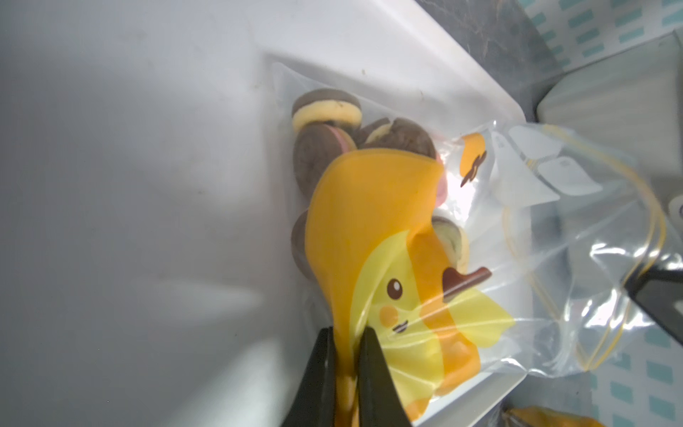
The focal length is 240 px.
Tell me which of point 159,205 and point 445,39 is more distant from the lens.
point 445,39

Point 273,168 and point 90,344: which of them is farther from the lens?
point 273,168

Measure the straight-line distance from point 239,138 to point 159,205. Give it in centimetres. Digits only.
3.6

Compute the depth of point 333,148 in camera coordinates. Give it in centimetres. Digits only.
9.4

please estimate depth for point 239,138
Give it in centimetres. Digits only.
9.6

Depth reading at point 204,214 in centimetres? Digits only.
8.8

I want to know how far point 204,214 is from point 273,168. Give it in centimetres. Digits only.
3.2

